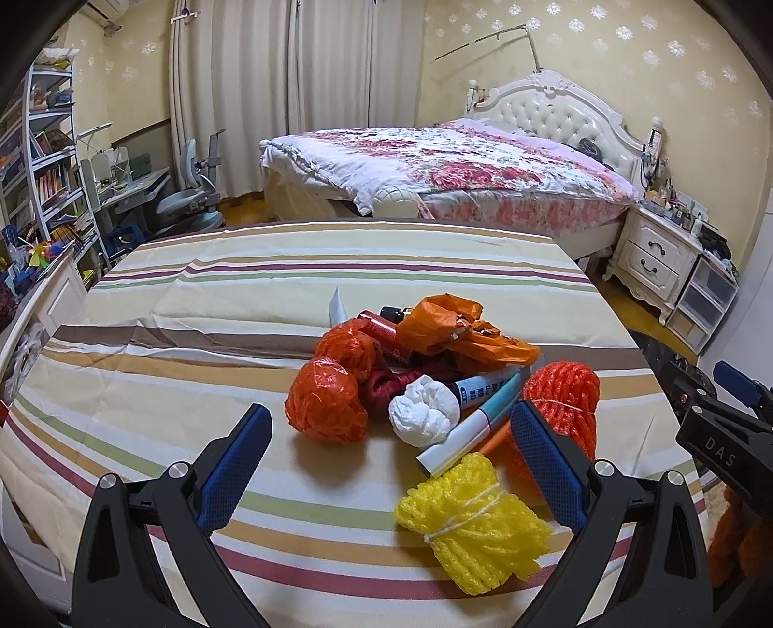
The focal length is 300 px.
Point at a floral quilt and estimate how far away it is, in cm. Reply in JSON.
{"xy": [471, 171], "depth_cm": 71.4}
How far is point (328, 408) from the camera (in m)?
0.14
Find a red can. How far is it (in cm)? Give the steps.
Position in the image: (382, 330)
Endpoints: (362, 311), (409, 358)
Size in the image = sqrt((409 - 362)**2 + (358 - 311)**2) = 66 px
True size ~ 5.3 cm
Distance = focal length * true size / size in the image = 300 * 5.3 / 66 = 24.1 cm
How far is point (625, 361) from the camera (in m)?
0.22
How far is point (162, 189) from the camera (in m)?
1.67
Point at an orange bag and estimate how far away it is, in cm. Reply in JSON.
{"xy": [323, 406], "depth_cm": 14.2}
